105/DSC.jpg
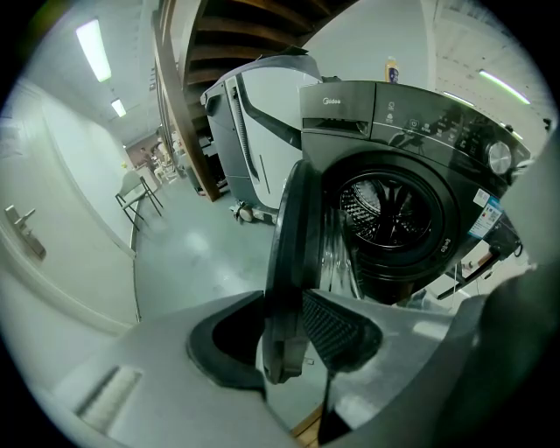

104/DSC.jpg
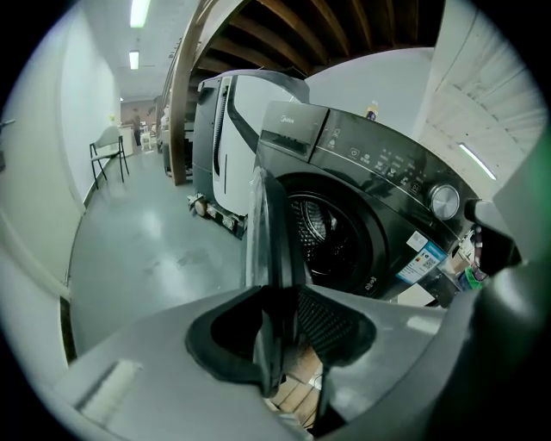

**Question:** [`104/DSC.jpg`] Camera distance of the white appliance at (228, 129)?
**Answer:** 54.7cm

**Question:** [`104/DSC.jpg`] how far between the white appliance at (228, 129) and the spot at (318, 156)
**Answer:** 53.8cm

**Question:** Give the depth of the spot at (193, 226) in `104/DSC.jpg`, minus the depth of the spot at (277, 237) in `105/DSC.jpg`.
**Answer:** 80.0cm

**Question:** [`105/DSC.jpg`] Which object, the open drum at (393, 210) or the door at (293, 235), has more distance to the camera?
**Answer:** The open drum

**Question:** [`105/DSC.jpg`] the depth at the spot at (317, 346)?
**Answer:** 7.5cm

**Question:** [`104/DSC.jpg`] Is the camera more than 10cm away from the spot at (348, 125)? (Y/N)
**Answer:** Y

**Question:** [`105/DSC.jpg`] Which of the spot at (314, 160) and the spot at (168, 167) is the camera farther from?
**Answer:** The spot at (168, 167)

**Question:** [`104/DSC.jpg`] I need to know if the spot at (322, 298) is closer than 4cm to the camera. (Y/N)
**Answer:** N

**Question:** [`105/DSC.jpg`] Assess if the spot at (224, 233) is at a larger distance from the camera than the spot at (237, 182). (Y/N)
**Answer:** Y

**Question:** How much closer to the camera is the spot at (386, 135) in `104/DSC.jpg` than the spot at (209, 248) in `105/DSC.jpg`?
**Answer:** 82.1cm

